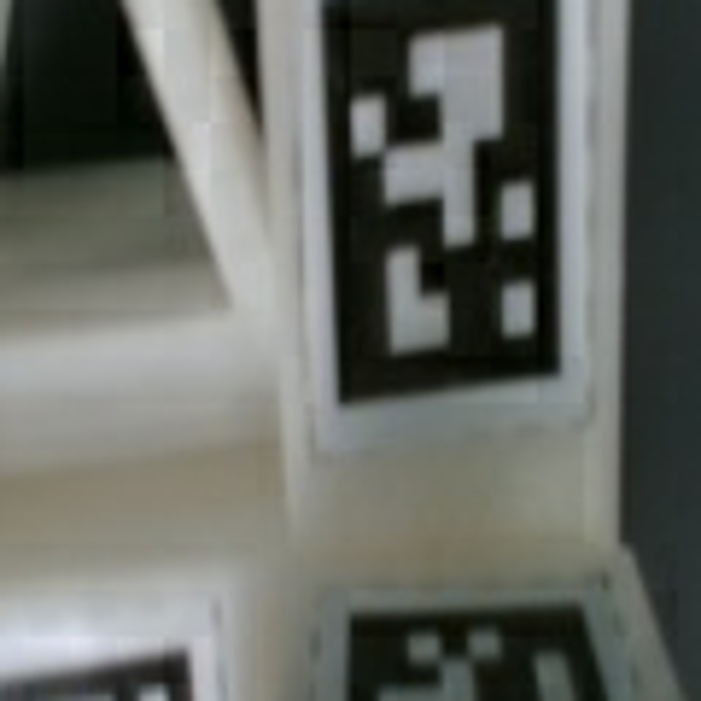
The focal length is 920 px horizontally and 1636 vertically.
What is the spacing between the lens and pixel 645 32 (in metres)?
0.173

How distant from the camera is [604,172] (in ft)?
0.254

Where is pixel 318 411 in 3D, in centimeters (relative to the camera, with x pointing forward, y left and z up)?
(8.2, 0.3, -0.3)

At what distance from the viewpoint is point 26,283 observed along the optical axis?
9.6 cm

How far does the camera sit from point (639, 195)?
17.9 centimetres

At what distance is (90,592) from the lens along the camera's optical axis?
87 millimetres

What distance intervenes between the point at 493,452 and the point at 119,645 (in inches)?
1.43

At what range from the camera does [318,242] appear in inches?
3.09

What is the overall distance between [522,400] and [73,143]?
0.121 m

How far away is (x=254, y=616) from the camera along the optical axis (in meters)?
0.087

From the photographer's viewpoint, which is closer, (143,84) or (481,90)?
(481,90)

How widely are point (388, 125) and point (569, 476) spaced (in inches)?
0.96

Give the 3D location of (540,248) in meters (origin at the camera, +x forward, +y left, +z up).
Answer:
(0.078, -0.016, 0.005)

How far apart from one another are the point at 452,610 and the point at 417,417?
10 mm

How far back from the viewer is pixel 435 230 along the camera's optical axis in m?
0.078

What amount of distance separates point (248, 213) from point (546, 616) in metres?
0.035

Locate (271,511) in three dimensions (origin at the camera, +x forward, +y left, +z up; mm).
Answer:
(88, 7, -9)

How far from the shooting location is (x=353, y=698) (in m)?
0.071

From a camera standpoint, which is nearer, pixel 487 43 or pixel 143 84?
pixel 487 43

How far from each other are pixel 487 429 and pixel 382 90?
1.9 cm

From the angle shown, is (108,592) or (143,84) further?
(143,84)
